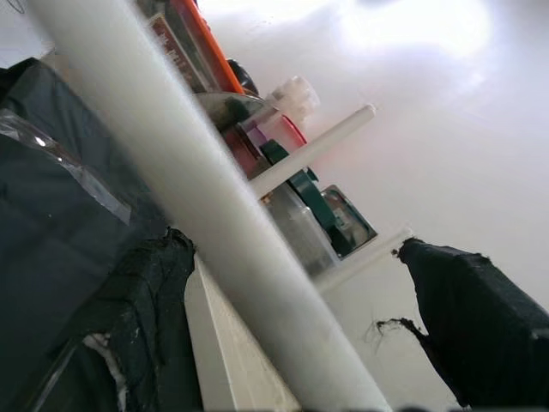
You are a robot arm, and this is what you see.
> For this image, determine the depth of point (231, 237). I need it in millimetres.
about 94 mm
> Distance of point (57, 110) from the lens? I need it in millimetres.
about 416 mm
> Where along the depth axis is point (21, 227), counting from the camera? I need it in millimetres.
about 251 mm
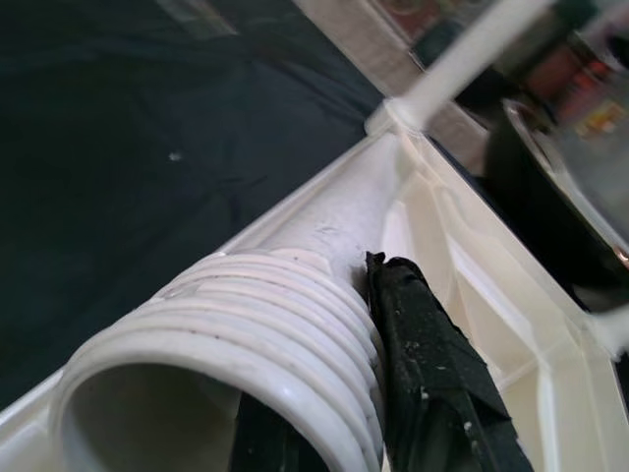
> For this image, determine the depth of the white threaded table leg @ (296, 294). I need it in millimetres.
about 67 mm
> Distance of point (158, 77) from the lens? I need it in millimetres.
about 223 mm
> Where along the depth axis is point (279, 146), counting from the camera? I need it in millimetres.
about 258 mm
